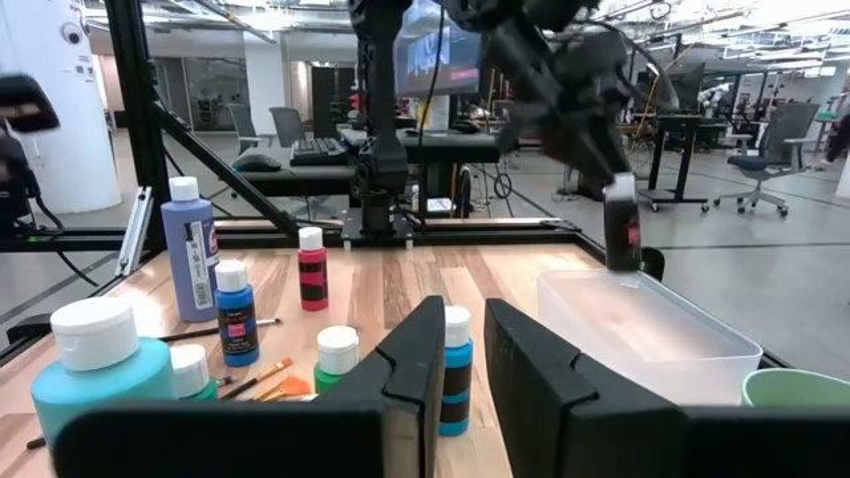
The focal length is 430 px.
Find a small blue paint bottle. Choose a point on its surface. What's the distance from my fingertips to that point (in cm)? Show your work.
Where the fingertips would meet: at (466, 314), depth: about 10.9 cm
Small blue paint bottle: at (458, 343), depth: about 31.7 cm
Forward = object depth - fingertip depth = 31.7 - 10.9 = 20.8 cm
Right of the fingertips: about 1.5 cm
Down from the fingertips: about 5.6 cm
Distance = sqrt(forward^2 + right^2 + down^2) = sqrt(20.8^2 + 1.5^2 + 5.6^2) = 21.6 cm
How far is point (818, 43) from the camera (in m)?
4.67
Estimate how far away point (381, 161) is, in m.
0.70
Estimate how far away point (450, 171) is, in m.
1.48
